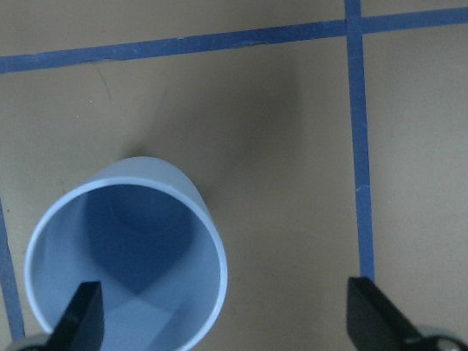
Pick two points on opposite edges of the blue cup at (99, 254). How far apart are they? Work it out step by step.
Actual span: about 7.5 cm
Endpoints: (26, 254), (224, 254)
Span in pixels = 224 - 26 = 198 px
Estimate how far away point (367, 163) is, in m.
0.258
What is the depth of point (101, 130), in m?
0.249
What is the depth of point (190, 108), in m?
0.249
